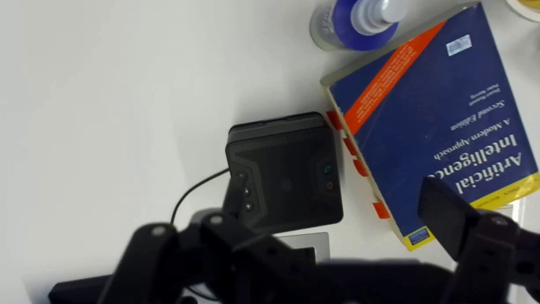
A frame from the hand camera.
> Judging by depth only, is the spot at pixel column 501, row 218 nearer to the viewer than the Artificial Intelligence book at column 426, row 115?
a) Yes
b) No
a) Yes
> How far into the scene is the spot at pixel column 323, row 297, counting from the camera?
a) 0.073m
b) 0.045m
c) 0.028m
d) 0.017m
a) 0.073m
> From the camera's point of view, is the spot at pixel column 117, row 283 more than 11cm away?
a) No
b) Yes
a) No
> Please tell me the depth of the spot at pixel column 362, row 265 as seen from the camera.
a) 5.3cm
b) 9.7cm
b) 9.7cm
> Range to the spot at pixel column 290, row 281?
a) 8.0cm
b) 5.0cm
a) 8.0cm
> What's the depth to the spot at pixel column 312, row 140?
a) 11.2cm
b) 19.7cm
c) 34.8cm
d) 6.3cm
c) 34.8cm
